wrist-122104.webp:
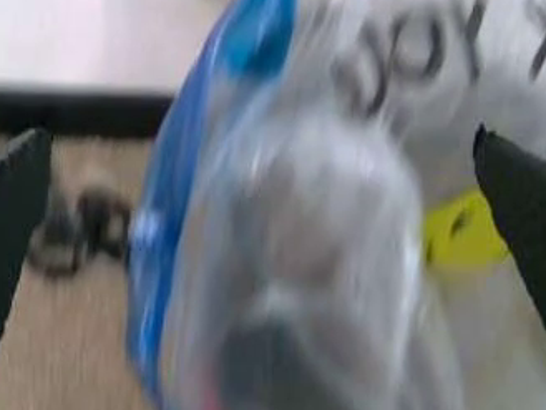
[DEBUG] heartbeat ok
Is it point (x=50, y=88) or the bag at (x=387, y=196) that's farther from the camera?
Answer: point (x=50, y=88)
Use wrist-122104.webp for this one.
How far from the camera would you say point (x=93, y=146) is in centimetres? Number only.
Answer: 54.9
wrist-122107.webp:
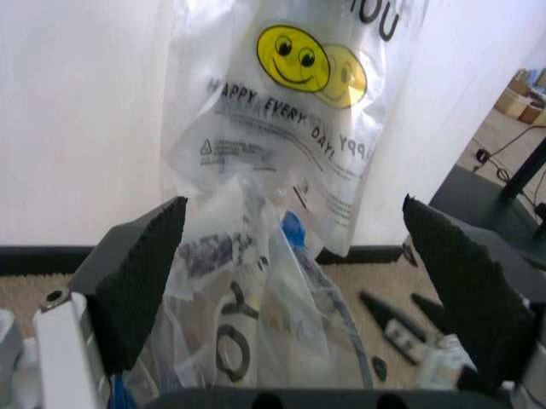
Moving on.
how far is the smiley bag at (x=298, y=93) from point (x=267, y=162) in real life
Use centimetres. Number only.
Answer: 9.7
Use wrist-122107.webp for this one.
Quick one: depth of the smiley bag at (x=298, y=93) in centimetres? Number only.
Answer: 40.6
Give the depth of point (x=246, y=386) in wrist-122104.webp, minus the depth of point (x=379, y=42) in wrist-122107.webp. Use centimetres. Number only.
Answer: -11.0
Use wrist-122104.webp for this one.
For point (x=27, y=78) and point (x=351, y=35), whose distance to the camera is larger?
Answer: point (x=27, y=78)
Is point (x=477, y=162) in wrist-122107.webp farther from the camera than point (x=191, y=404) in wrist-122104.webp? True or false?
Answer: True.
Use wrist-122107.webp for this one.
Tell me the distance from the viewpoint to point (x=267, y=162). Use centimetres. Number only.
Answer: 45.5
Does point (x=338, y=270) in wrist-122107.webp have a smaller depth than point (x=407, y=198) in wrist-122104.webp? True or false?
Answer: False.
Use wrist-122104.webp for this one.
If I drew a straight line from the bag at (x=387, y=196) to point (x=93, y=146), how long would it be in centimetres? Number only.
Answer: 40.9
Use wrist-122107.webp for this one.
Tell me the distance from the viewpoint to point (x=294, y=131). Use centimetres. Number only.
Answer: 43.0
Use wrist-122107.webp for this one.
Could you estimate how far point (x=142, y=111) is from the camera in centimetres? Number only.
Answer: 39.0
